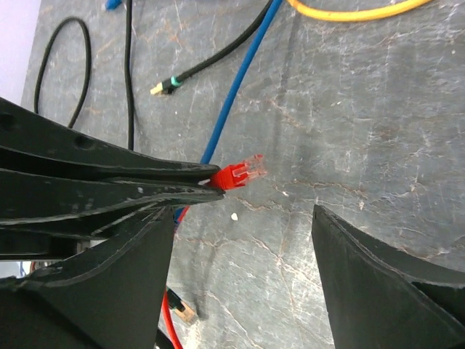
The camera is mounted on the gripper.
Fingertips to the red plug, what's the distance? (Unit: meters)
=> 0.028 m
